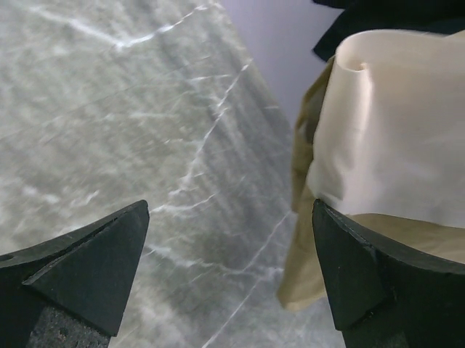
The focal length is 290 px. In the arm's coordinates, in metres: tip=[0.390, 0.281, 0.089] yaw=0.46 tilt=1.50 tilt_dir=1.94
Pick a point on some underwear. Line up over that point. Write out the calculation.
Underwear: at (391, 130)
Where the gripper would land: (137, 241)
Offset right in the image ≈ 0.016 m
Offset up in the image ≈ 0.018 m
Image right, in the arm's axes = (cos(yaw), sin(yaw)) = (cos(0.46), sin(0.46)) = (0.896, 0.444)
Image up, in the arm's axes = (-sin(yaw), cos(yaw)) = (-0.444, 0.896)
Move = offset right * image right + offset up * image up = 0.016 * (0.896, 0.444) + 0.018 * (-0.444, 0.896) = (0.006, 0.023) m
Target = tip + move = (0.390, 0.281) + (0.006, 0.023) = (0.396, 0.304) m
Distance to move = sqrt(0.006^2 + 0.023^2) = 0.024 m
Lined up before moving (within 0.02 m)? 0.024 >= 0.02, so no
